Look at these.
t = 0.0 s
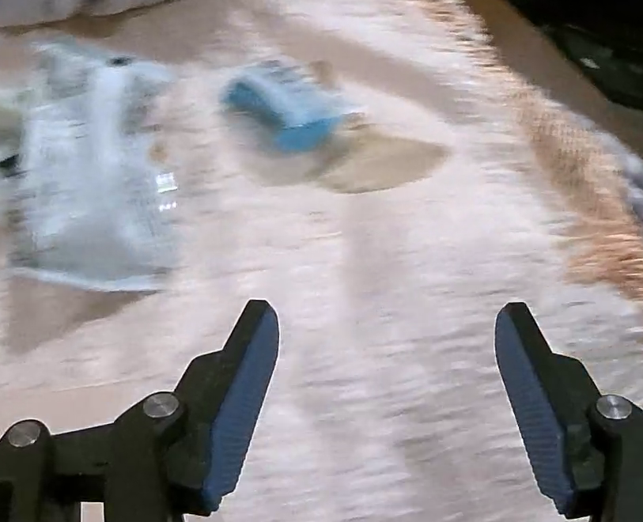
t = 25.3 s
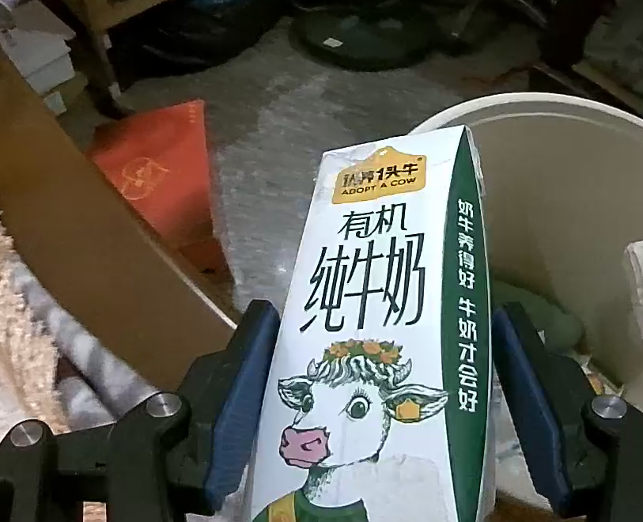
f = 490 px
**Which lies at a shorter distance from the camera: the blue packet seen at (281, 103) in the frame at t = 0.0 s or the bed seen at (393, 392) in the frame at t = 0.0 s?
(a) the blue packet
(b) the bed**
(b) the bed

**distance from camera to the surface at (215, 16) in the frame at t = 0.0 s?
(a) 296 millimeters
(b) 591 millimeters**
(a) 296 millimeters

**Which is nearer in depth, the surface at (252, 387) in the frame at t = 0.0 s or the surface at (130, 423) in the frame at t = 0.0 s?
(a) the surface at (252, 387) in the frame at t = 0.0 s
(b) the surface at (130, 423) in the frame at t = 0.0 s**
(b) the surface at (130, 423) in the frame at t = 0.0 s

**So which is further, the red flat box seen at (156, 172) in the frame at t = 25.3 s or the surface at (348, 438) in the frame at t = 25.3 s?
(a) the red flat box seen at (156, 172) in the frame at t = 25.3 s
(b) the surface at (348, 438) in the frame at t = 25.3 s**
(a) the red flat box seen at (156, 172) in the frame at t = 25.3 s

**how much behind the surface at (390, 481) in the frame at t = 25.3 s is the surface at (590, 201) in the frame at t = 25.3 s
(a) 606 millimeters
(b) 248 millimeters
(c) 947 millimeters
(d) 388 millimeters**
(b) 248 millimeters

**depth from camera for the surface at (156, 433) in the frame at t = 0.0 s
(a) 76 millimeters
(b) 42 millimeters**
(a) 76 millimeters

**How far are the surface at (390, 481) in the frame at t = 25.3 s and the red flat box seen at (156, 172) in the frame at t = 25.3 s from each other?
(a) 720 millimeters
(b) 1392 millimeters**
(a) 720 millimeters

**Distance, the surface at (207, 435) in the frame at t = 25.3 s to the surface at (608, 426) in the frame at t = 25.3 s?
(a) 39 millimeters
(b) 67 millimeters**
(b) 67 millimeters

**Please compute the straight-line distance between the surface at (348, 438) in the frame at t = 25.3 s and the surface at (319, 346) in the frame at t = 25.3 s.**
22 millimeters

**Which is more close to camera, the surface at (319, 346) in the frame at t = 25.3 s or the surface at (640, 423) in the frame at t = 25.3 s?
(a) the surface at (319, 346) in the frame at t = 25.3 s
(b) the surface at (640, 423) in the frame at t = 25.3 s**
(b) the surface at (640, 423) in the frame at t = 25.3 s

